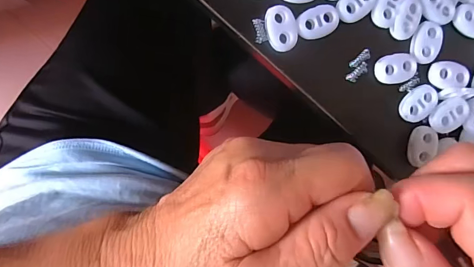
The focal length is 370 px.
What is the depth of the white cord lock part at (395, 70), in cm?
19.5
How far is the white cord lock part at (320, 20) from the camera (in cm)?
18.5
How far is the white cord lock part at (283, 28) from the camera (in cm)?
18.3
